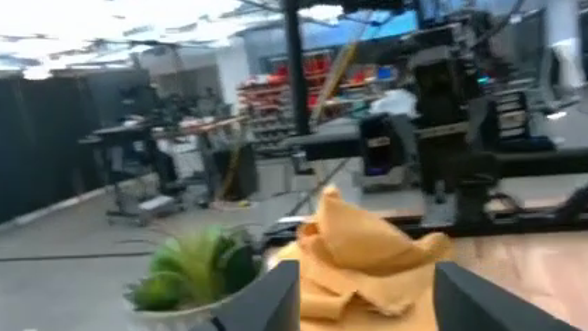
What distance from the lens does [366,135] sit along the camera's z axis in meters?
0.559

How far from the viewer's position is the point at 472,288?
0.084 meters

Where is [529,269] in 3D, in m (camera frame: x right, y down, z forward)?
(0.341, 0.150, 0.622)

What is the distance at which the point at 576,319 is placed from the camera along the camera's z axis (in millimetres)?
486

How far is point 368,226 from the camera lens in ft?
2.242

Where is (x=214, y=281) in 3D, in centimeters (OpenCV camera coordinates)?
(-7.4, 10.9, 42.5)

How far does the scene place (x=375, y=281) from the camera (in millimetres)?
630

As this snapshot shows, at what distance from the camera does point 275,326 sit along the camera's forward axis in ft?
0.246

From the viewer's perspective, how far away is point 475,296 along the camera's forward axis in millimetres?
79

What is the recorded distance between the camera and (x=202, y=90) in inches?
215.02

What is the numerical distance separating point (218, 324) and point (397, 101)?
0.485 m

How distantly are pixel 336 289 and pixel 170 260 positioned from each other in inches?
10.41

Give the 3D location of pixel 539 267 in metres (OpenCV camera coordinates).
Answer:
(0.355, 0.146, 0.621)

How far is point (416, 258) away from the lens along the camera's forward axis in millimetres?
696

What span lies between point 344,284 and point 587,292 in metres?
0.313

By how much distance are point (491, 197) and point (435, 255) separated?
0.699ft
